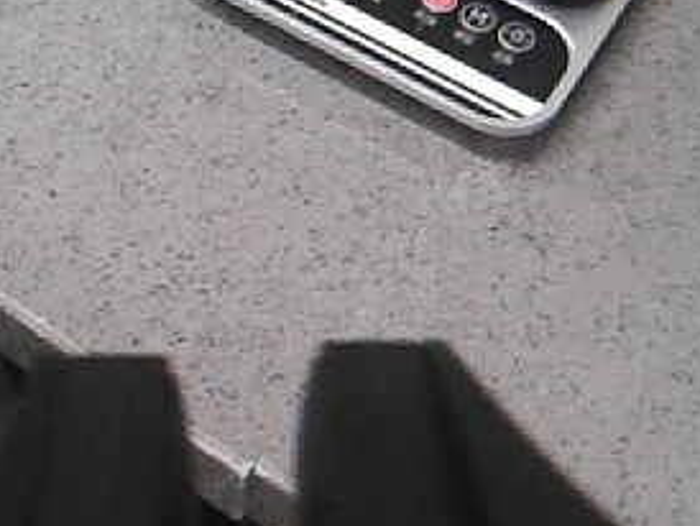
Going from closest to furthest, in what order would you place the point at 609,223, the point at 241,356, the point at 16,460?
the point at 16,460, the point at 241,356, the point at 609,223

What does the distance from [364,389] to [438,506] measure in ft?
0.053

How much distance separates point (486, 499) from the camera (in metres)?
0.094

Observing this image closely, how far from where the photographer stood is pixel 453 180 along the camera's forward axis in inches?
16.29

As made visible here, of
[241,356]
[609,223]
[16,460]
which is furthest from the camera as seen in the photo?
[609,223]

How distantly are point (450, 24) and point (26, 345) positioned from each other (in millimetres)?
173

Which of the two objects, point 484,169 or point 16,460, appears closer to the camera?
point 16,460

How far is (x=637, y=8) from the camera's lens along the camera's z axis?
461 mm

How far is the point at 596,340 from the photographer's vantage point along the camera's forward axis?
392 mm

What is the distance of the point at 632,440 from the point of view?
1.240 ft

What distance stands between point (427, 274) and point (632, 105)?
101 millimetres

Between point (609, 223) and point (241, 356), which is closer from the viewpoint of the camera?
point (241, 356)

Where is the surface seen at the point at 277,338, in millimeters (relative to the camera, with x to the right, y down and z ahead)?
(-22, 22, 378)

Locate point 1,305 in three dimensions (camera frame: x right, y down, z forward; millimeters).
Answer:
(-104, 13, 372)

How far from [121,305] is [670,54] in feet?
0.701

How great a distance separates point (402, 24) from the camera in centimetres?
41.7

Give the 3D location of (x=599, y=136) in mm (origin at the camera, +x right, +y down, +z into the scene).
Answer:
(83, -43, 430)

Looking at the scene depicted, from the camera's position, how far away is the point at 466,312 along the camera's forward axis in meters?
0.391

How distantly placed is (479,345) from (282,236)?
6.8 centimetres

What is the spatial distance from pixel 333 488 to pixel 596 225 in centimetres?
32.5

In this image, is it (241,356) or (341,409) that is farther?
(241,356)

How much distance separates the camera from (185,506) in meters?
0.095

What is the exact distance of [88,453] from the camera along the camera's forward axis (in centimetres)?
9.8
